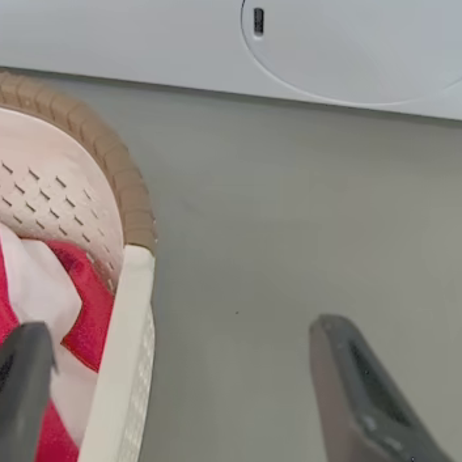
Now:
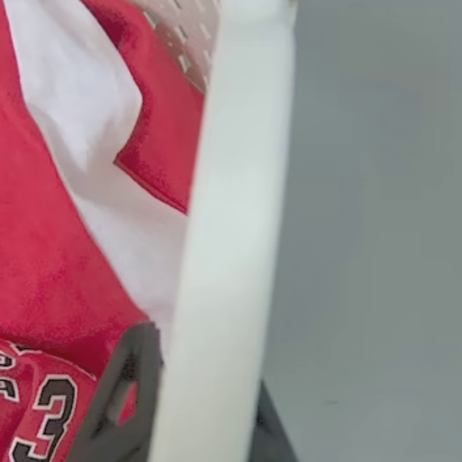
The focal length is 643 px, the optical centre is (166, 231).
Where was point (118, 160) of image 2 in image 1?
[63, 341]
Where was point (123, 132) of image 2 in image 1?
[68, 324]
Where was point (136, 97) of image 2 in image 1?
[78, 303]
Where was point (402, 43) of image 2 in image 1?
[240, 278]
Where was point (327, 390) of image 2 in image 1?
out of view
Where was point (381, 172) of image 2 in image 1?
[228, 359]
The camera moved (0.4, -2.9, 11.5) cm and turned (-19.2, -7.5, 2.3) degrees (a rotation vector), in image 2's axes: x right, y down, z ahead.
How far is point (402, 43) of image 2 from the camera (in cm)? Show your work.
In image 1: (240, 278)
Lens distortion: small
Corrected for the turn = (240, 278) rotated by (19.2, 7.5, -2.3) degrees = (329, 52)
Parallax in x = 329 - 402 = -73 px
Pixels from centre = 329 - 166 = 163 px
Depth = (focal length · move right - pixels from centre · move ahead) / parallax = (643 · 0.4 - 163 · 11.5) / (-73) = (257.2 - 1874.5) / (-73) = -1617.3 / (-73) = 22.2 cm
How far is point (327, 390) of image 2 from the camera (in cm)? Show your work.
In image 1: out of view, so can't triangulate
Estimated depth ≈ 22.4 cm
